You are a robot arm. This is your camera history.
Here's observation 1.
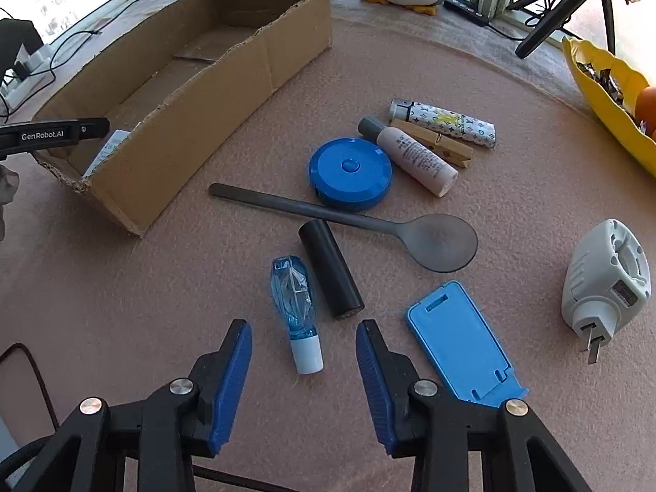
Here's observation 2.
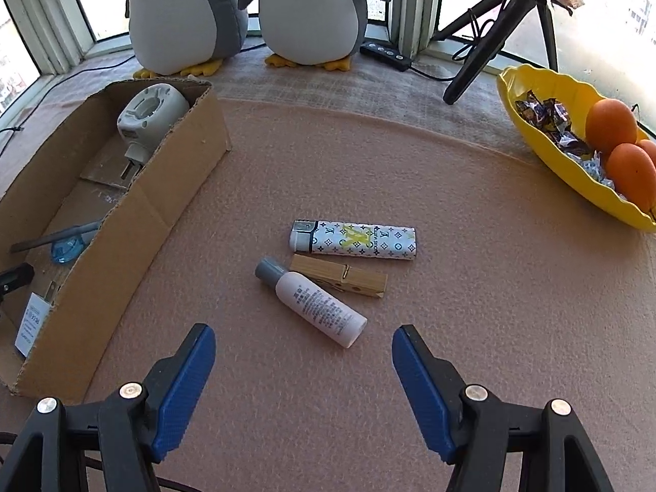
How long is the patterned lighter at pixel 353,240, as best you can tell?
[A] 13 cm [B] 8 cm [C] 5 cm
[B] 8 cm

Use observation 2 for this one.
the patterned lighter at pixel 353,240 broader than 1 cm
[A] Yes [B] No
[A] Yes

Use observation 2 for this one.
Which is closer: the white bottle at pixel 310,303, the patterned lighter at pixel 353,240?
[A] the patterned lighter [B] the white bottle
[B] the white bottle

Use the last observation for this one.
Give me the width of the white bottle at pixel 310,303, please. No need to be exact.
2 cm.

